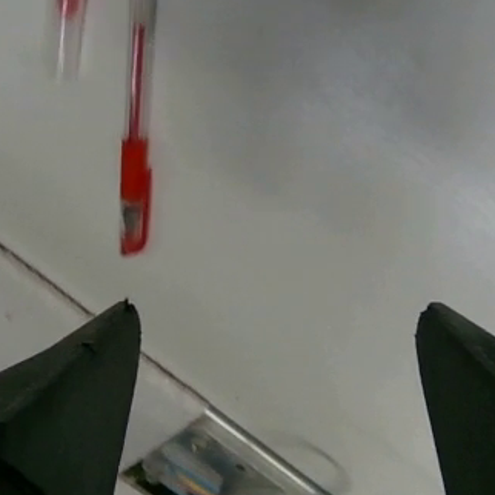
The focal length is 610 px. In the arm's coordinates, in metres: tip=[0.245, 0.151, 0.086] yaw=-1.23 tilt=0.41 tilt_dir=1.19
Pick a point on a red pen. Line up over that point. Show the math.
Red pen: pixel (136, 172)
Where the gripper would land: (363, 140)
Offset right in the picture: about -0.100 m
Offset up in the picture: about -0.028 m
Picture right, in the arm's axes = (cos(yaw), sin(yaw)) = (cos(-1.23), sin(-1.23)) = (0.334, -0.942)
Picture up, in the arm's axes = (-sin(yaw), cos(yaw)) = (0.942, 0.334)
Move = offset right * picture right + offset up * picture up = -0.100 * (0.334, -0.942) + (-0.028) * (0.942, 0.334) = (-0.060, 0.085) m
Goal = tip + move = (0.245, 0.151) + (-0.060, 0.085) = (0.185, 0.236) m
Length of the move = sqrt((-0.060)^2 + 0.085^2) = 0.104 m
Already lined up (within 0.02 m)? 0.104 >= 0.02, so no
